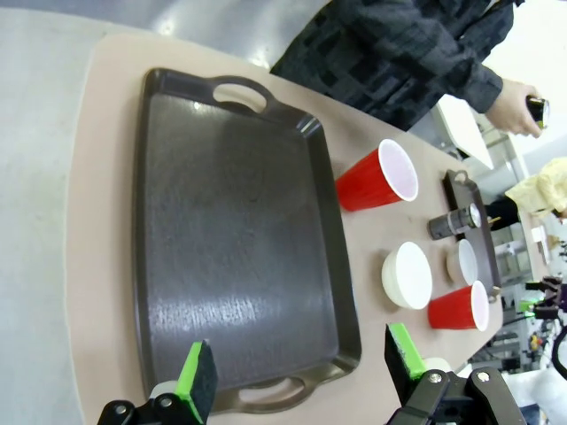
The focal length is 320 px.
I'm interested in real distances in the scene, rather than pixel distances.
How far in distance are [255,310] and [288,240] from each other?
4.18 inches

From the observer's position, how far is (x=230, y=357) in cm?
32.9

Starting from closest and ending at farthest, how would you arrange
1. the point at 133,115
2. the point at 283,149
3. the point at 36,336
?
1. the point at 36,336
2. the point at 133,115
3. the point at 283,149

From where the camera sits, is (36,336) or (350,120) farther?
(350,120)

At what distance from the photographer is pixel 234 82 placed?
0.426 meters

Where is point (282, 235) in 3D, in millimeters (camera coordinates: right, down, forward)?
(7, 22, 418)

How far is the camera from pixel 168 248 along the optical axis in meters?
0.323

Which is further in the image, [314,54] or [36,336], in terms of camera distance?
[314,54]

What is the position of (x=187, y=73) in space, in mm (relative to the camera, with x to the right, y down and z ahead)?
(-125, -204, 405)

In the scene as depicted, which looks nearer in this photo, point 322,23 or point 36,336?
point 36,336

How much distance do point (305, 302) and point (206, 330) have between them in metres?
0.144

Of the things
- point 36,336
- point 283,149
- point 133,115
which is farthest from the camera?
point 283,149

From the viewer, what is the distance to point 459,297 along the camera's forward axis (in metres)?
0.532

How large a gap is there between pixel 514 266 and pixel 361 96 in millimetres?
3291

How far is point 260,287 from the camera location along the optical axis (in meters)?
0.378

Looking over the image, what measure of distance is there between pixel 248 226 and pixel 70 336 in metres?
0.239

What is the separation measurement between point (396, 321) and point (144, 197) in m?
0.447

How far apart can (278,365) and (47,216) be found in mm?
306

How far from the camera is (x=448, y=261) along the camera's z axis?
0.689 m

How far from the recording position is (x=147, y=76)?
33.7 cm

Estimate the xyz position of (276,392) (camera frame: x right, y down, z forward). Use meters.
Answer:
(0.000, 0.213, 0.356)

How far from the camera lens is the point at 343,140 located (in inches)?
22.60

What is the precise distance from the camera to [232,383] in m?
0.323
